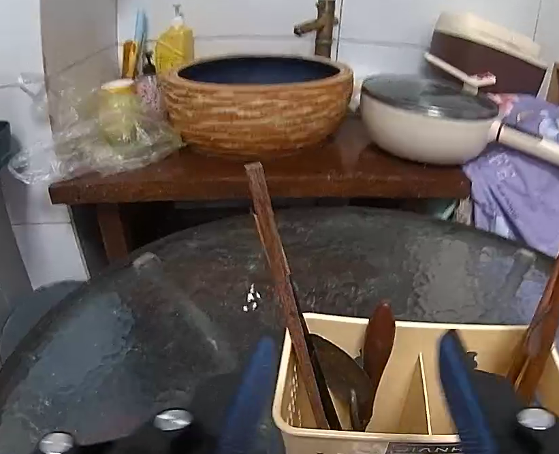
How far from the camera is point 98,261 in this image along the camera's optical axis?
2.968 ft

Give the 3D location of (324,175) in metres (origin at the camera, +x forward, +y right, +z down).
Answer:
(0.710, 0.076, -0.089)

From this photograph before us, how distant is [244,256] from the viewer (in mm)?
521

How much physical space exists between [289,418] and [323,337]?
0.048m

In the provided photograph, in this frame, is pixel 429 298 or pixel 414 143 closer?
pixel 429 298

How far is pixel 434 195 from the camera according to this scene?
2.397 ft

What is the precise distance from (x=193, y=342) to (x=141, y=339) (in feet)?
0.183

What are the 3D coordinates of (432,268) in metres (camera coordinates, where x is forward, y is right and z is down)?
(0.499, 0.191, 0.053)

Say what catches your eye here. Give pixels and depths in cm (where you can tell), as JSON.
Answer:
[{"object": "round dark glass table", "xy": [141, 319]}, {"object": "woven basin", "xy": [257, 100], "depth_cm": 66.7}, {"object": "metal spoon", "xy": [342, 374], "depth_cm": 21.0}, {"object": "wooden spoon", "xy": [379, 339], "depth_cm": 19.4}, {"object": "lidded pan", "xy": [427, 106], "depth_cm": 68.6}, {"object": "chopstick", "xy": [277, 263], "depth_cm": 18.9}]

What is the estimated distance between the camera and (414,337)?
0.208 meters

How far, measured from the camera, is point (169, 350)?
389 millimetres

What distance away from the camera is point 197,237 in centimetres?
55.7

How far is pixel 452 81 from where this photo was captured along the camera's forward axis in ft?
2.650

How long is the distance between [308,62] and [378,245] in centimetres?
56.3

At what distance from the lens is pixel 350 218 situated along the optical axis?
601 mm

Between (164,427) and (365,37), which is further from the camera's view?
(365,37)

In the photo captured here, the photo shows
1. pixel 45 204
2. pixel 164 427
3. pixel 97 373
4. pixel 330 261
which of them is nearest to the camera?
pixel 164 427

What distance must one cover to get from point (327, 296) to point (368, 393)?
9.74 inches
